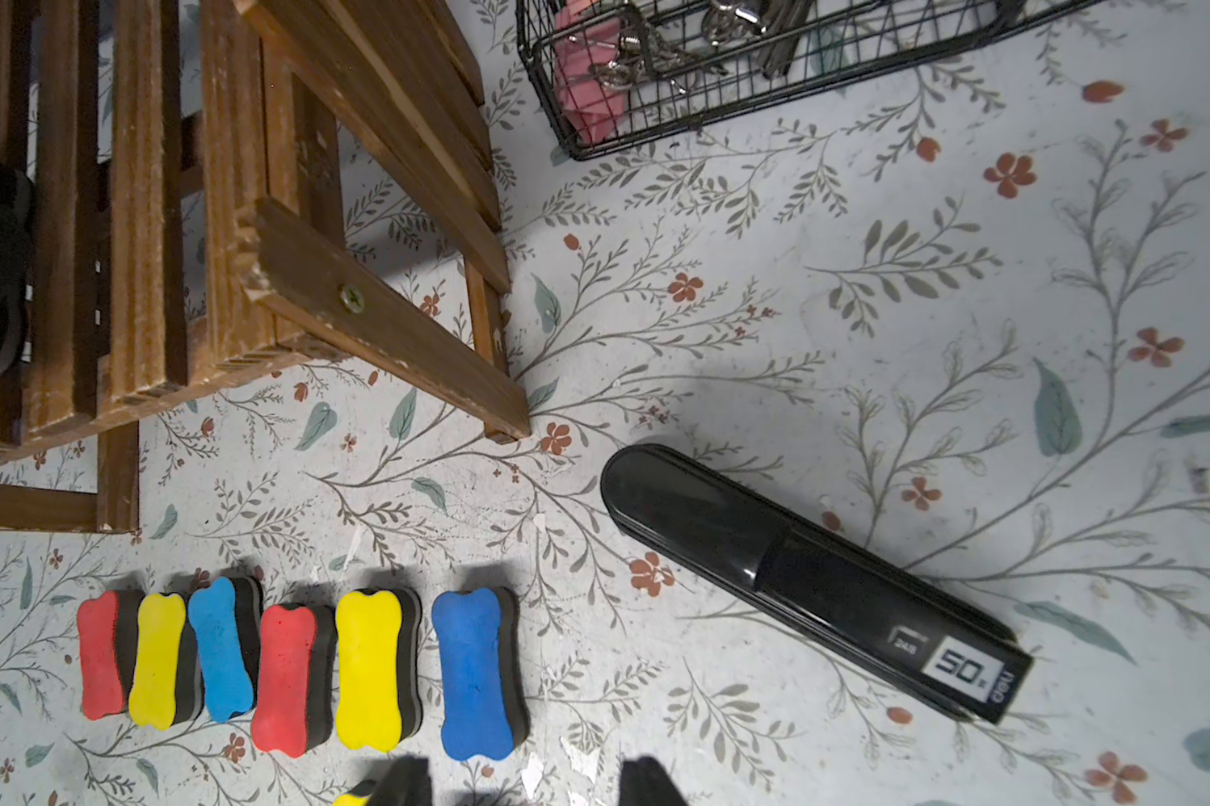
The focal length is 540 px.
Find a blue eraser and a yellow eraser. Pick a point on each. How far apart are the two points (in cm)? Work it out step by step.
Blue eraser: at (475, 617), depth ~ 25.1 cm
Yellow eraser: at (378, 718), depth ~ 26.5 cm
Difference across the image ~ 6.9 cm
Depth difference = 26.5 - 25.1 = 1.4 cm
Distance = sqrt(difference across the image**2 + depth difference**2) = sqrt(6.9**2 + 1.4**2) = 7.0 cm
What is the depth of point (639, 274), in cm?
26.7
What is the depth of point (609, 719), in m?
0.245
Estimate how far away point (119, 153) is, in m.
0.179
